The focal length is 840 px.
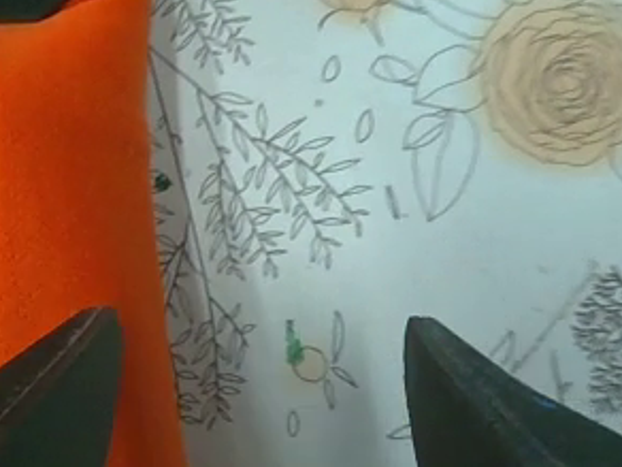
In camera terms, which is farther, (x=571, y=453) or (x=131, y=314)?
(x=131, y=314)

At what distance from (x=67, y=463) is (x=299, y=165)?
0.333 feet

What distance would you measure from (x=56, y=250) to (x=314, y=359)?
0.068m

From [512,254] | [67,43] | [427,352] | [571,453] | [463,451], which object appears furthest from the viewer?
[512,254]

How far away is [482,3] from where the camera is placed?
0.641 ft

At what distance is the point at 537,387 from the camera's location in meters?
0.195

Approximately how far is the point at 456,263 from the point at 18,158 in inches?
3.94

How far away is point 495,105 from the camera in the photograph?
0.195 m

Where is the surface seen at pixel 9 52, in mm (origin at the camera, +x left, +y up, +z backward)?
(59, 35, -159)

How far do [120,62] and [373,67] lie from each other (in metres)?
0.060

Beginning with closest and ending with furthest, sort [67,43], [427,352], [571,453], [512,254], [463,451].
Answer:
[571,453] → [463,451] → [427,352] → [67,43] → [512,254]

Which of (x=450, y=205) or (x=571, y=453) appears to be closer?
(x=571, y=453)

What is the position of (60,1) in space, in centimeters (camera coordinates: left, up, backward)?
(5.2, 4.8, -16.9)

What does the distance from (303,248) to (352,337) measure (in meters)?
0.024

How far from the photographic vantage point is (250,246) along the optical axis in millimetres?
198

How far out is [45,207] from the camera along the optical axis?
0.521ft

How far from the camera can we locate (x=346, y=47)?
19.7cm

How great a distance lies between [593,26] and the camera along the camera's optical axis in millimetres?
194

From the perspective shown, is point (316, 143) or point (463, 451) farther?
point (316, 143)

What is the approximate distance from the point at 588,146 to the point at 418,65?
0.043 metres

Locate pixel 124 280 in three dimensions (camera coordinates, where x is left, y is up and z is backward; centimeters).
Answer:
(3.8, -0.9, -16.7)

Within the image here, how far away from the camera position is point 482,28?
19.5 cm

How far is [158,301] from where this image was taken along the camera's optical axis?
17.6 cm
